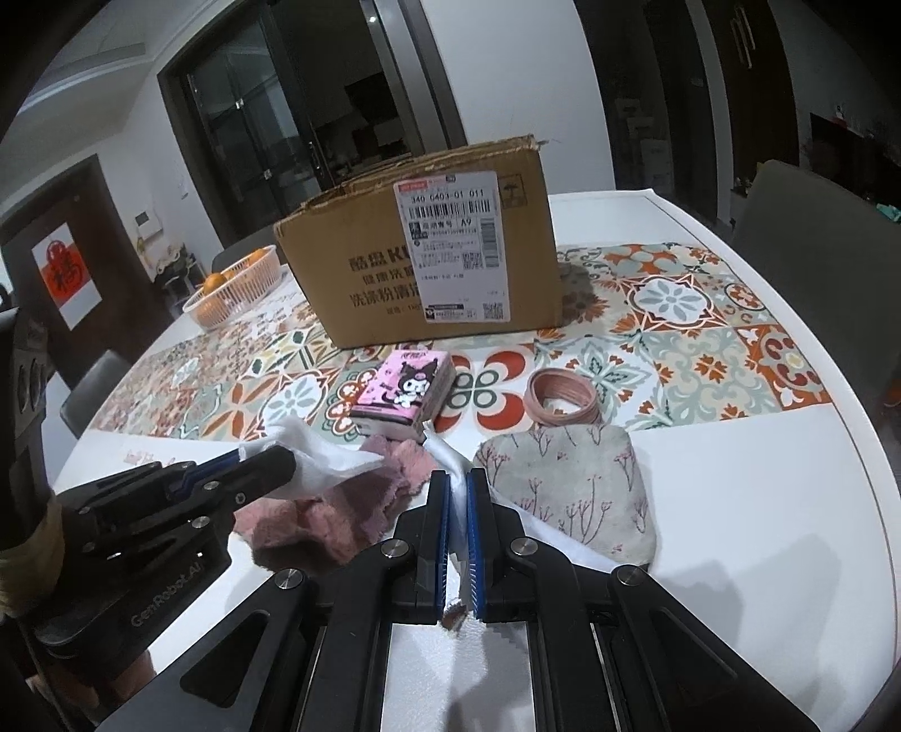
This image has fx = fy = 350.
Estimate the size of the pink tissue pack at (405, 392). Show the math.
True size ≈ 7.2 cm
Edges: (379, 434), (434, 350)
Size in pixels = √((434 - 379)² + (434 - 350)²) = 100 px
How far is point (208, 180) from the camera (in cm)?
137.8
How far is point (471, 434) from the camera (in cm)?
22.2
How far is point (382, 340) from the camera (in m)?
0.325
